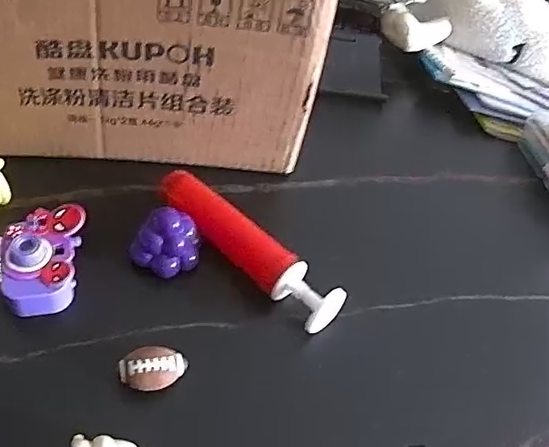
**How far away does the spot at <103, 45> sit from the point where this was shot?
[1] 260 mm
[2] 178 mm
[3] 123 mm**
1

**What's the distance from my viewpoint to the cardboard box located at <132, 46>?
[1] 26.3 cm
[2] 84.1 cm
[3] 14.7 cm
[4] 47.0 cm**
1

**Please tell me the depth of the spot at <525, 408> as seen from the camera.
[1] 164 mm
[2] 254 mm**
2

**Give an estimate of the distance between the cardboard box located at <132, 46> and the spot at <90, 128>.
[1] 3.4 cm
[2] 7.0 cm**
2

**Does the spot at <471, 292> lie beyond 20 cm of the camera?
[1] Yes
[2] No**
1

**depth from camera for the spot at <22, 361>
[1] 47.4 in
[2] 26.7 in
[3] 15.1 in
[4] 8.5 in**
4

